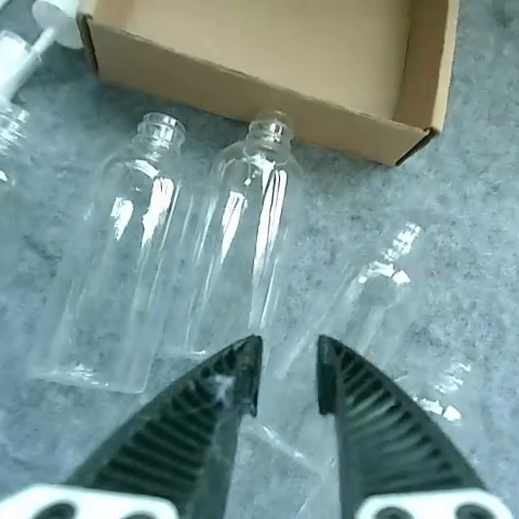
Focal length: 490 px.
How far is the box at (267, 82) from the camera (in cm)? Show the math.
True size: about 15.1 cm
Edges: (112, 82), (450, 82)
Apparent size = 450 - 112 = 338 px
Depth = focal length * true size / apparent size = 490 * 15.1 / 338 = 21.9 cm
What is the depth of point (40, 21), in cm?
20.6
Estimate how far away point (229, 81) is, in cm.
20.7
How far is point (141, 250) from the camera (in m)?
0.209
